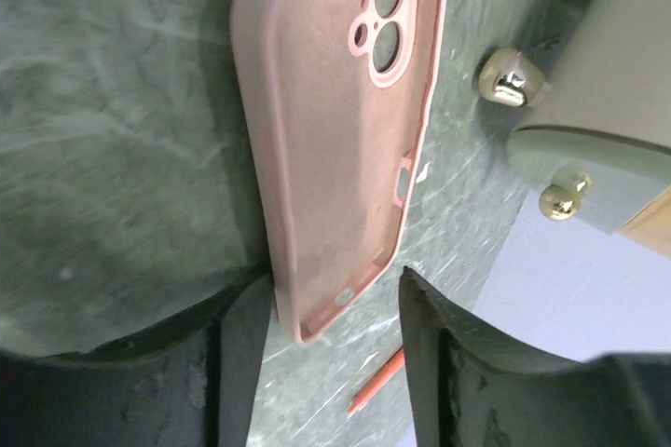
Determine the axial distance between the fingertips and the pink case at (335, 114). (Unit: centimeters) A rough figure will do.
3 cm
